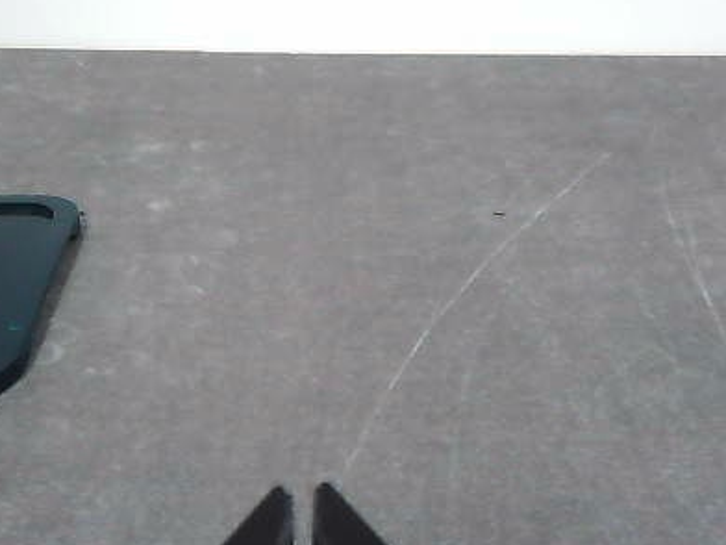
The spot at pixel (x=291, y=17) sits 69.2 cm from the camera.
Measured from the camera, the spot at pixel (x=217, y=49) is 69.8 cm away.
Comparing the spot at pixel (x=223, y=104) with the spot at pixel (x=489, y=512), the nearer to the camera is the spot at pixel (x=489, y=512).
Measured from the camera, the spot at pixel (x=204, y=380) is 32.7 cm away.
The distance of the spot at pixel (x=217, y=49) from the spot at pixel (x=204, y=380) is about 44.0 cm.
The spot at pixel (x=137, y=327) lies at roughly 35.5 cm from the camera.
